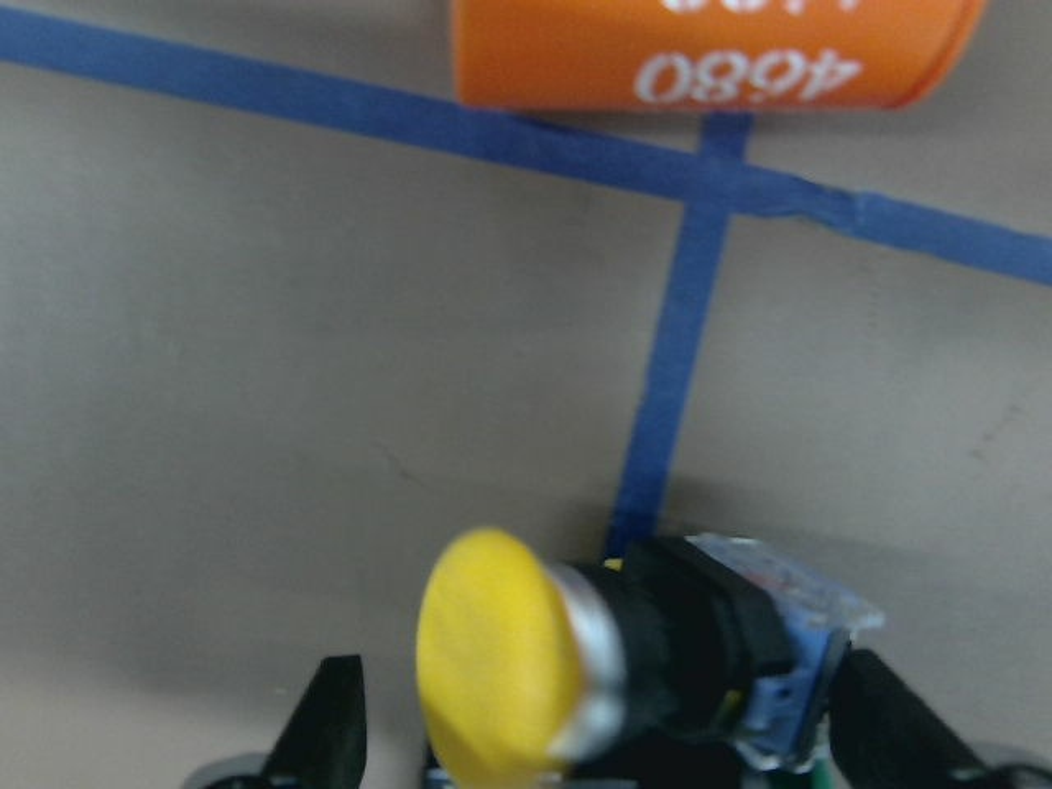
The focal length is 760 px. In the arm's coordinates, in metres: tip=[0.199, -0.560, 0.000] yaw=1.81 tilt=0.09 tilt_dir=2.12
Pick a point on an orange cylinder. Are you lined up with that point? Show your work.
Orange cylinder: at (528, 53)
Where the gripper would land: (589, 670)
Offset right in the image ~ -0.012 m
Offset up in the image ~ 0.115 m
Image right, in the arm's axes = (cos(yaw), sin(yaw)) = (cos(1.81), sin(1.81)) = (-0.237, 0.972)
Image up, in the arm's axes = (-sin(yaw), cos(yaw)) = (-0.972, -0.237)
Move = offset right * image right + offset up * image up = -0.012 * (-0.237, 0.972) + 0.115 * (-0.972, -0.237) = (-0.109, -0.039) m
Goal = tip + move = (0.199, -0.560) + (-0.109, -0.039) = (0.090, -0.599) m
Distance to move = sqrt((-0.109)**2 + (-0.039)**2) = 0.116 m
Lined up (within 0.02 m)? 0.116 >= 0.02, so no
